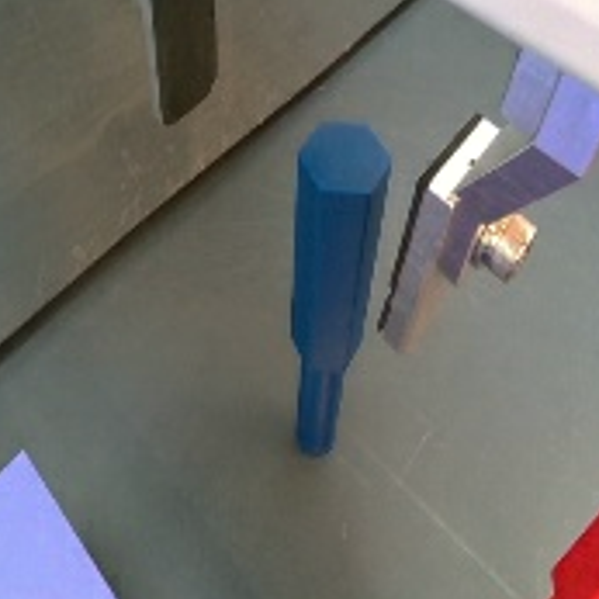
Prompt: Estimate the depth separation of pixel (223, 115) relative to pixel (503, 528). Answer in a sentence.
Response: The additional distance from the camera to pixel (223, 115), beyond pixel (503, 528), is 8.0 cm.

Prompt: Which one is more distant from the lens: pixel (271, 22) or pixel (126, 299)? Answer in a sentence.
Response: Measured from the camera, the farther of pixel (271, 22) and pixel (126, 299) is pixel (271, 22).

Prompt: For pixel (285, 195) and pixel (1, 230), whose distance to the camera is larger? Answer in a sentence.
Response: In this photo, of pixel (285, 195) and pixel (1, 230), the more distant one is pixel (285, 195).

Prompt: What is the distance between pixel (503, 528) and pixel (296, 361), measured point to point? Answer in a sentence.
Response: As the crow flies, pixel (503, 528) to pixel (296, 361) is 8.8 cm.

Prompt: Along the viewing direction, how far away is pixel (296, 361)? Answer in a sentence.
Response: Pixel (296, 361) lies at roughly 22.4 cm from the camera.

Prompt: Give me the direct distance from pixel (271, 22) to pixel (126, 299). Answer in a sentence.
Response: Taking depth into account, pixel (271, 22) and pixel (126, 299) are 14.0 cm apart.

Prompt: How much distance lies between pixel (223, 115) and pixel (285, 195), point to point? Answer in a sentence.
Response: A straight line from pixel (223, 115) to pixel (285, 195) would be 4.4 cm long.

